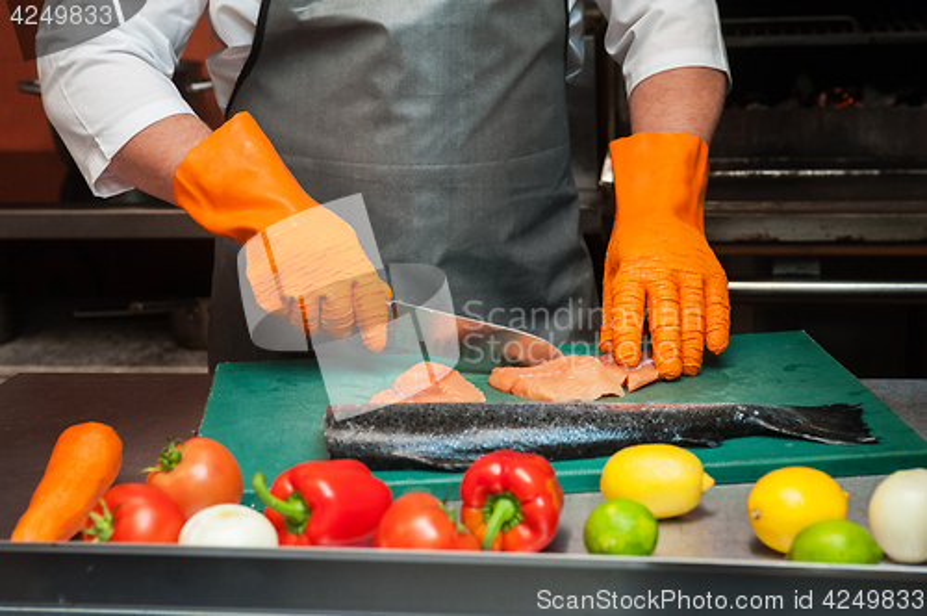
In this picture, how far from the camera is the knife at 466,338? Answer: About 1373 millimetres
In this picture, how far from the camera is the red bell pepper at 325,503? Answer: About 922 millimetres
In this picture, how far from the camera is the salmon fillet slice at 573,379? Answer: About 1315 millimetres
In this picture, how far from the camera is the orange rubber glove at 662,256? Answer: About 1357 millimetres
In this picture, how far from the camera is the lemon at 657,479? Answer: About 1003 millimetres
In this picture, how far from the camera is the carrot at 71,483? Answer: About 1002 millimetres
